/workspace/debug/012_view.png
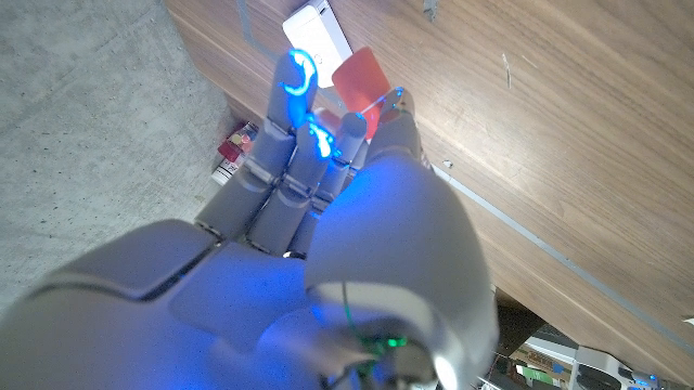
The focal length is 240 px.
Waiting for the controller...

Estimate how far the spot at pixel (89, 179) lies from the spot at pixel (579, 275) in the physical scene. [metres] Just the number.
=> 1.074
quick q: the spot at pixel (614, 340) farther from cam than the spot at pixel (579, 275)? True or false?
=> true
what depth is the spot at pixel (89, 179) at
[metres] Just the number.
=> 0.579
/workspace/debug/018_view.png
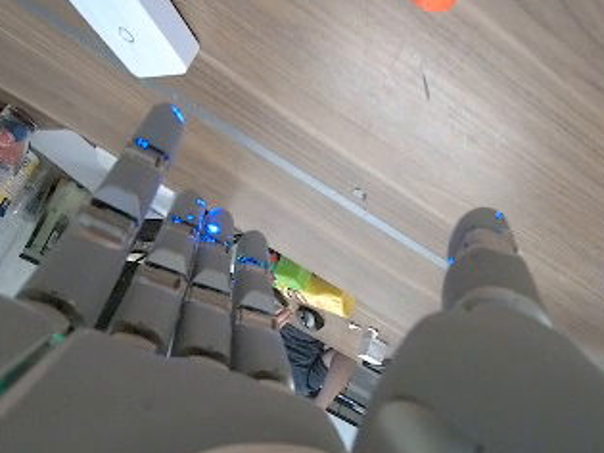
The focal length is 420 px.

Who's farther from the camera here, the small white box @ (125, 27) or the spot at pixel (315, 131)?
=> spot at pixel (315, 131)
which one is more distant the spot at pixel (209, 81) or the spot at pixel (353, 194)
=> spot at pixel (353, 194)
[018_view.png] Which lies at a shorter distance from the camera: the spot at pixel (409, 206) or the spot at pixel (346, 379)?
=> spot at pixel (409, 206)
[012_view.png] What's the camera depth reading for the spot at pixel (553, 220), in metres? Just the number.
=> 0.376
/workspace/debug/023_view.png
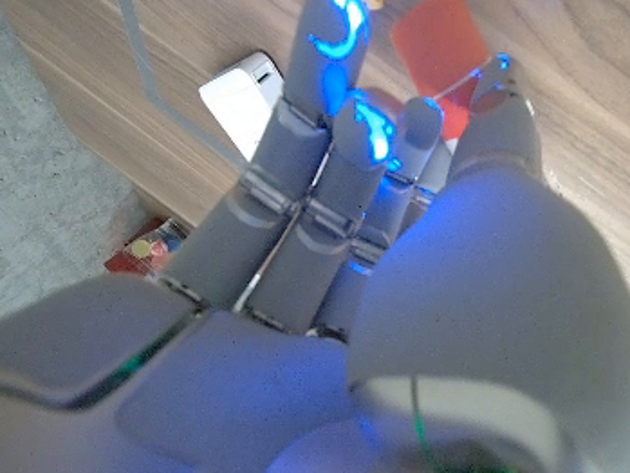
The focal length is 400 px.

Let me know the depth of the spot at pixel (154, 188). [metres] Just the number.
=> 0.676
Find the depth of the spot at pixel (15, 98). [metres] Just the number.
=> 0.639
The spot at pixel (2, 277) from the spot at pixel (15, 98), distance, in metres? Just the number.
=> 0.320
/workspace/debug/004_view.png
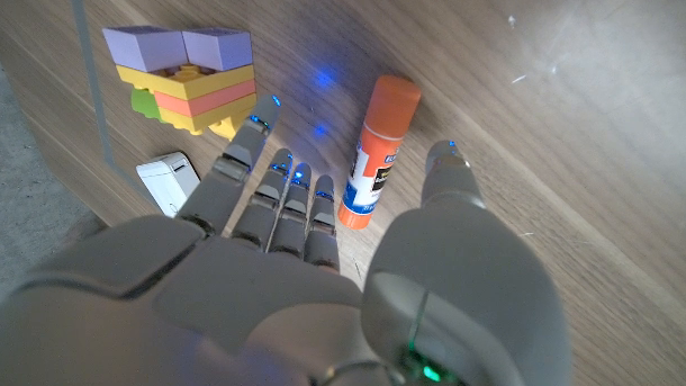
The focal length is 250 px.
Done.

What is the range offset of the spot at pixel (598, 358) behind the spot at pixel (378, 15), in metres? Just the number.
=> 0.052
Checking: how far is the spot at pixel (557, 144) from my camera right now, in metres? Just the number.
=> 0.140
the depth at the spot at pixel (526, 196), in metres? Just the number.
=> 0.160
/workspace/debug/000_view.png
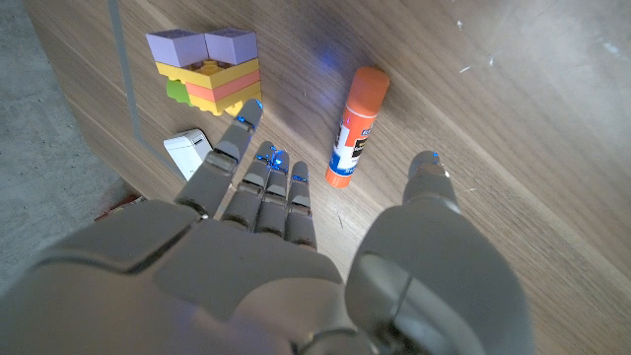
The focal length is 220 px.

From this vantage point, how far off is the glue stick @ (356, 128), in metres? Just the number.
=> 0.181
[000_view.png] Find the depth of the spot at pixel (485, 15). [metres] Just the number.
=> 0.130
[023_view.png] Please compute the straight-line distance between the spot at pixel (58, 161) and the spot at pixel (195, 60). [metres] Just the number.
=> 0.485
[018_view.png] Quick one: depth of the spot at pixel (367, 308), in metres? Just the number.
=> 0.838
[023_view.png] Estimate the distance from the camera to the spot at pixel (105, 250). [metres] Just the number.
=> 0.999
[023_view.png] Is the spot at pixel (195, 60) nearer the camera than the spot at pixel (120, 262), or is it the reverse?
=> spot at pixel (195, 60)
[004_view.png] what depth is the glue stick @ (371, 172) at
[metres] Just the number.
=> 0.167
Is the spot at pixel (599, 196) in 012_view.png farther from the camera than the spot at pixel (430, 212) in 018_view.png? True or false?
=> false
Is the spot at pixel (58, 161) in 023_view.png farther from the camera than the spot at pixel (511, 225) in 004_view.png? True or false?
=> true
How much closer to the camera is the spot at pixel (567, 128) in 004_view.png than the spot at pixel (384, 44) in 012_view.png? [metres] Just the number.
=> 0.167
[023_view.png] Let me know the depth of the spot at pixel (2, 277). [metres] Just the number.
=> 0.816
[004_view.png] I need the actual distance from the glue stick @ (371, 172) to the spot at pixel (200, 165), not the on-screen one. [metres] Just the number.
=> 0.221
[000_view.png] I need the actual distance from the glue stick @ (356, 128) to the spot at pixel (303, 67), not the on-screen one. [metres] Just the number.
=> 0.074
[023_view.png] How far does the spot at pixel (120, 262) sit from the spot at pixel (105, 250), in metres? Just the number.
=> 0.051
